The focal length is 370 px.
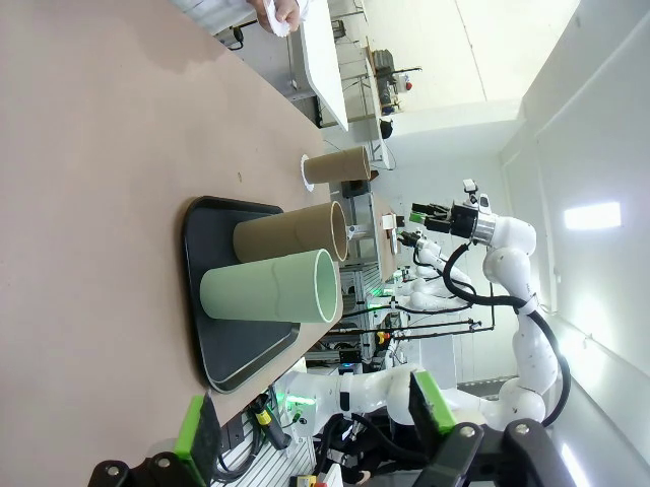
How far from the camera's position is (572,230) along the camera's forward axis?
2.891m

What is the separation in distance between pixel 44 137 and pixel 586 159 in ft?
11.369

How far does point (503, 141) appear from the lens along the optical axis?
14.194ft

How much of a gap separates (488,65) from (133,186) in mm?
4823

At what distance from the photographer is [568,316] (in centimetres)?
298.4

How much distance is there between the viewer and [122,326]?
1.029ft

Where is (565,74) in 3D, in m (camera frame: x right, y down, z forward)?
(2.305, -1.645, 2.606)

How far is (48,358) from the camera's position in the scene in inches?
8.80

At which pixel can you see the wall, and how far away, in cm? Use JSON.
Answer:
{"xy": [598, 121], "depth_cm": 220.2}

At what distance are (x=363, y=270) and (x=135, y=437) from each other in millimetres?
3010

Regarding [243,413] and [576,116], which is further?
[576,116]

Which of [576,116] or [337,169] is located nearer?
[337,169]

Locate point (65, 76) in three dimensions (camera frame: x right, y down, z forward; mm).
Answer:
(-225, -156, 248)

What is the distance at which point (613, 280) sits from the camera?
7.219ft

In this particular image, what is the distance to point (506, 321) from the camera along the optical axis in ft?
14.106

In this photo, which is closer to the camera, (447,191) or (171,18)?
(171,18)

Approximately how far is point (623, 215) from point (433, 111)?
2.778 m

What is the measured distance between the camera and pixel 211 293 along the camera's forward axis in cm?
43.0
